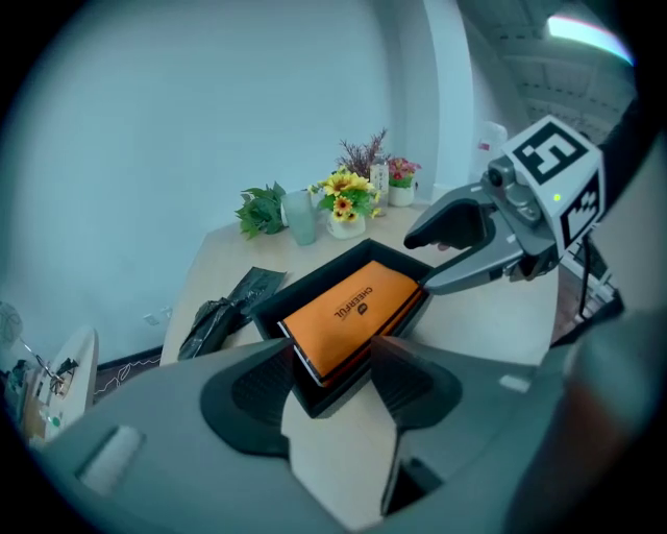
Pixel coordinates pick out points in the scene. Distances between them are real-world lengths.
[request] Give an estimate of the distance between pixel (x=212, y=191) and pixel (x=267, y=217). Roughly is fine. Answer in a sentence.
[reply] A straight line from pixel (x=212, y=191) to pixel (x=267, y=217) would be 42 cm long.
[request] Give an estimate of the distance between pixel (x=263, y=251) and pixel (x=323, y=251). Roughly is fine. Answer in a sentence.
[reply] The estimated distance from pixel (x=323, y=251) to pixel (x=263, y=251) is 19 cm.
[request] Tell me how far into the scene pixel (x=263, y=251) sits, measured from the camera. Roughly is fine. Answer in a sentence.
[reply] The depth of pixel (x=263, y=251) is 44 cm.
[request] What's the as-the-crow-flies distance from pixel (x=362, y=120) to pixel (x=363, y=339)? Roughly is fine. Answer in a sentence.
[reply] The 3D distance between pixel (x=362, y=120) and pixel (x=363, y=339) comes to 109 cm.
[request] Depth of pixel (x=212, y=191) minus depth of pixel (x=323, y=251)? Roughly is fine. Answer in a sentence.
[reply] Relative to the camera, pixel (x=212, y=191) is deeper than pixel (x=323, y=251) by 20 cm.
